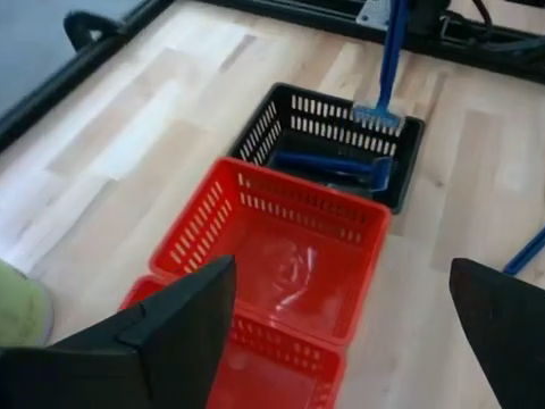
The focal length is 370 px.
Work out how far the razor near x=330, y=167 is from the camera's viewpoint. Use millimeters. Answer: 358 millimeters.
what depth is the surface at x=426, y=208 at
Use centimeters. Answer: 34.1 centimeters.
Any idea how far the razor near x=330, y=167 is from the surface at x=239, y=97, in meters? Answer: 0.159 meters.
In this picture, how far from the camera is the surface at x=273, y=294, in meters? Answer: 0.306 meters.
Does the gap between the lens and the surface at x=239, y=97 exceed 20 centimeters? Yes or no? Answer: Yes.
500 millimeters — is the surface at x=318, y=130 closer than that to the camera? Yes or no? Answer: Yes.
